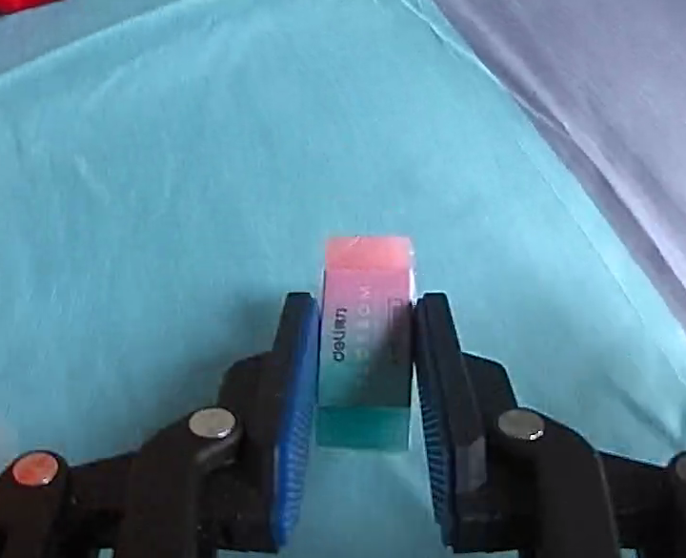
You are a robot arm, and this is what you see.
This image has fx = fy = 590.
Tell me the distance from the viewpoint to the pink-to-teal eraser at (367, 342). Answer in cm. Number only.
11.8
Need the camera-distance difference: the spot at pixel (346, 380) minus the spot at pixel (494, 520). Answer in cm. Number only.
4.5
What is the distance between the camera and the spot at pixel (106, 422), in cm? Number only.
14.8
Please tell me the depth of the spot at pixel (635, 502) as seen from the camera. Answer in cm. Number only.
7.0
